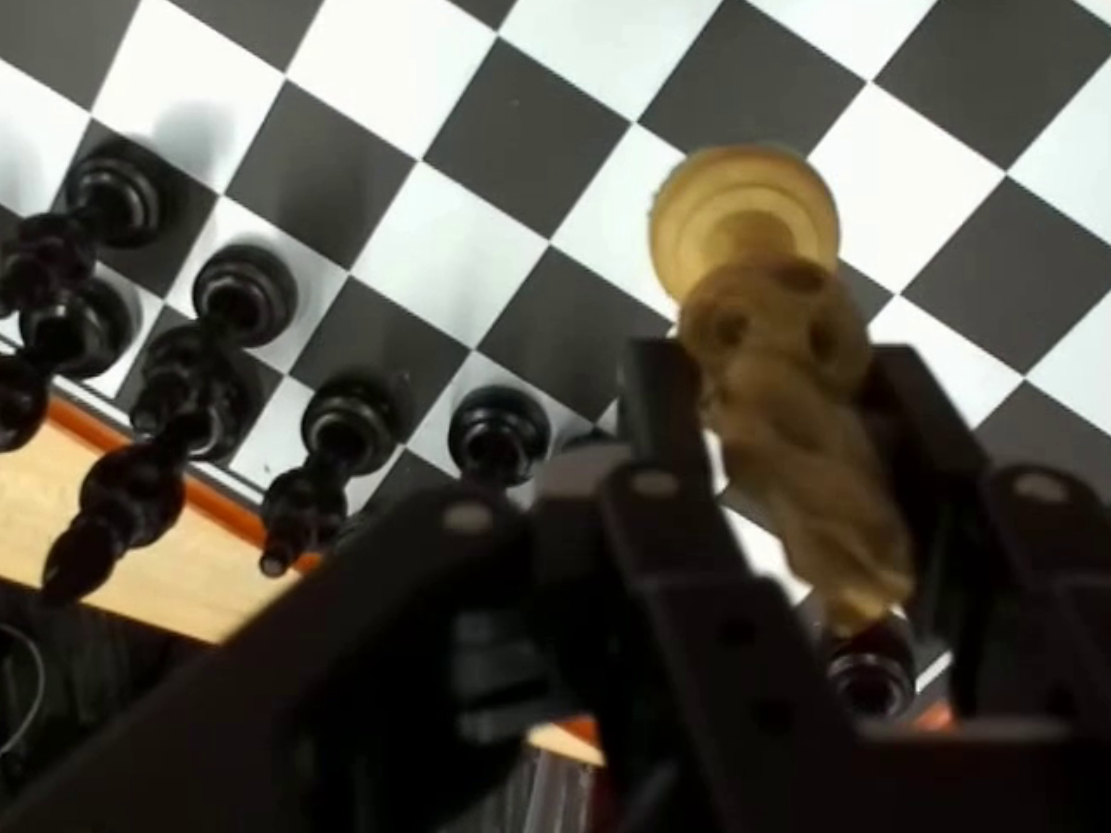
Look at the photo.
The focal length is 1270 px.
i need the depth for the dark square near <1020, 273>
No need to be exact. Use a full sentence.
The photo places the dark square near <1020, 273> at a depth of 31 centimetres.
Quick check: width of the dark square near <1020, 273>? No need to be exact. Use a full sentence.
Measured across, the dark square near <1020, 273> comes to 4 centimetres.
